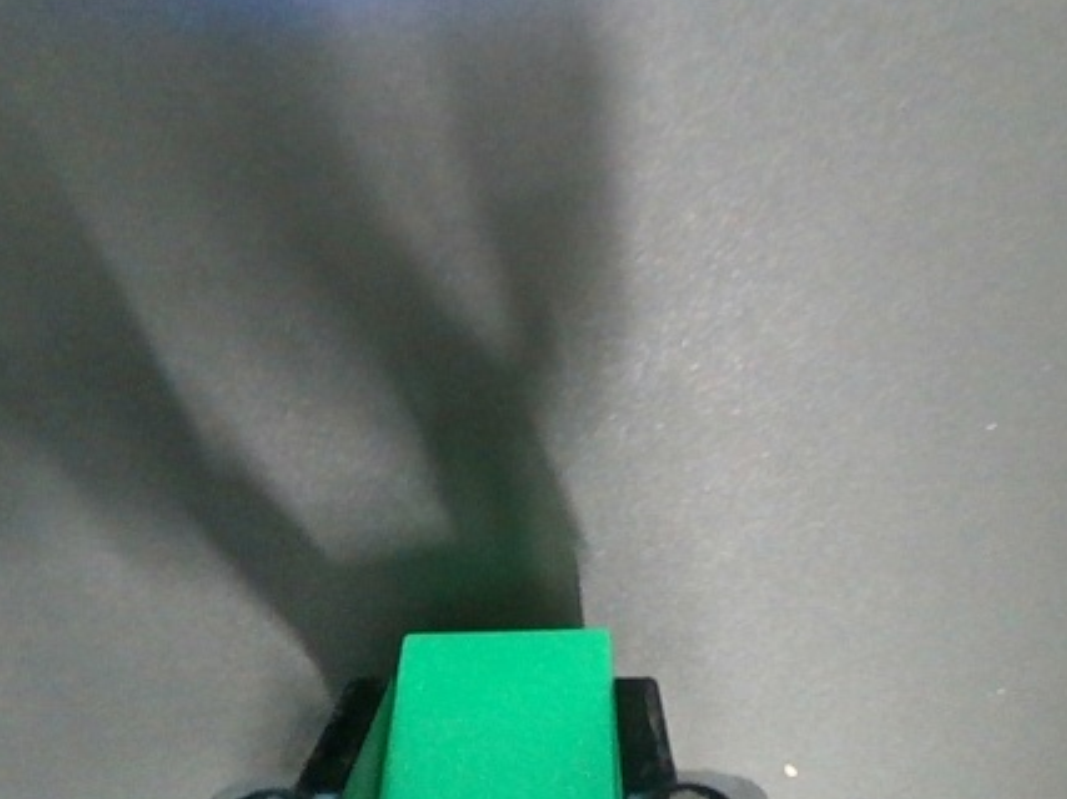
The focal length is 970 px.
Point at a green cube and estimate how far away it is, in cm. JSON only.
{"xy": [498, 792], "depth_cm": 13.2}
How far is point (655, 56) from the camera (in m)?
0.122
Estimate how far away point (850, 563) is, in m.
0.177
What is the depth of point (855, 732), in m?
0.205
